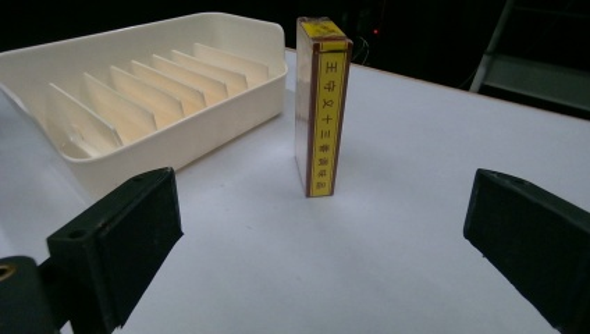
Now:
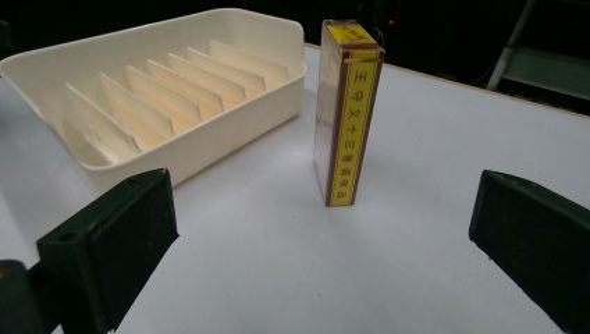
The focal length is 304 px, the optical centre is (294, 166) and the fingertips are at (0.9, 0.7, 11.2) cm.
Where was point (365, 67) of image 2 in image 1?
[335, 58]
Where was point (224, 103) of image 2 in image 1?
[207, 100]
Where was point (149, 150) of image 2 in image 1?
[131, 144]
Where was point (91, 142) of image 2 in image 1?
[74, 142]
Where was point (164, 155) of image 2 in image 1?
[147, 149]
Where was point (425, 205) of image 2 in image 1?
[402, 195]
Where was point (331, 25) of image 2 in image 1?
[305, 22]
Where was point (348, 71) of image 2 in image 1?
[319, 62]
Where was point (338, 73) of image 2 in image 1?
[310, 65]
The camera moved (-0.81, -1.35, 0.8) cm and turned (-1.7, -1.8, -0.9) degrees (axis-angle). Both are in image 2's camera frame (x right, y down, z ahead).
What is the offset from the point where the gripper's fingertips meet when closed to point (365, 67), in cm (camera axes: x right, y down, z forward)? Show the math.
Match in image 1: (335, 58)
Lens distortion: small
With the camera's turn undone = (335, 58) rotated by (1.7, 1.8, 0.9) degrees = (347, 48)
Shift in y = 48 - 67 = -19 px
Pixels from centre = 48 - 166 = -118 px
Depth = (focal length · move down - pixels from centre · move ahead) / shift = (304 · (-1.35) - (-118) · 0.8) / (-19) = (-410.4 - (-94.4)) / (-19) = -316 / (-19) = 16.6 cm
Right of the camera = (x - centre x) · depth / focal length = (365 - 294) · 16.6 / 304 = 3.9 cm
Down from the camera = (y - centre y) · depth / focal length = (67 - 166) · 16.6 / 304 = -5.4 cm
From the fingertips = (right, down, depth) - fingertips = (3.9, -5.4, 16.6) - (0.9, 0.7, 11.2) = (3.0, -6.1, 5.4) cm
Between the fingers? no
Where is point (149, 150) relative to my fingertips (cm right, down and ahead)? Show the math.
Match in image 1: (131, 144)
Lens distortion: small, but the point shifts too little to triangulate reliably
Estimated depth ≈ 20.9 cm
Right of the camera = (x - centre x) · depth / focal length = (149 - 294) · 20.9 / 304 = -10.0 cm
Down from the camera = (y - centre y) · depth / focal length = (150 - 166) · 20.9 / 304 = -1.1 cm
From the fingertips = (right, down, depth) - fingertips = (-10.0, -1.1, 20.9) - (0.9, 0.7, 11.2) = (-10.9, -1.8, 9.7) cm
Between the fingers? no
